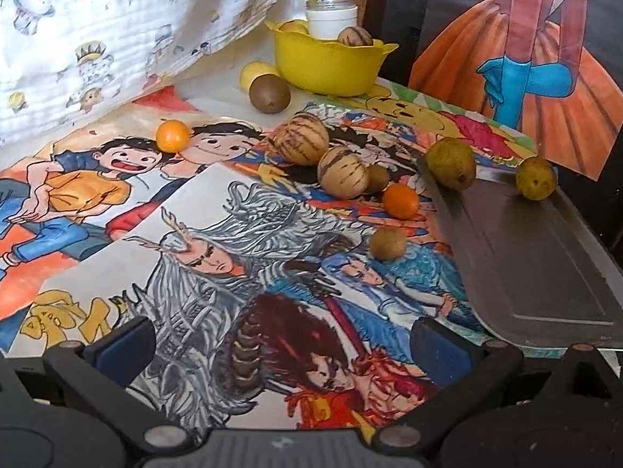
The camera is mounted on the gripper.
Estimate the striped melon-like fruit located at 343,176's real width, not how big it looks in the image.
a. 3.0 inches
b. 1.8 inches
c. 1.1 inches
b
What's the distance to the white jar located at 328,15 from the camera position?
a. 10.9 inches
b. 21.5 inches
b
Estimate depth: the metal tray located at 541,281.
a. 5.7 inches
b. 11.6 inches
b
